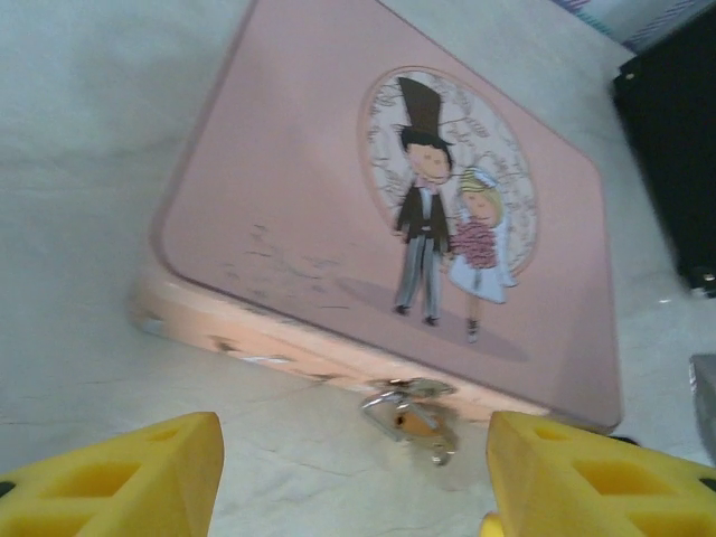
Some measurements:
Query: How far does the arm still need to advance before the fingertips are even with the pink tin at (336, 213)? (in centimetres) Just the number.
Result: 9.5
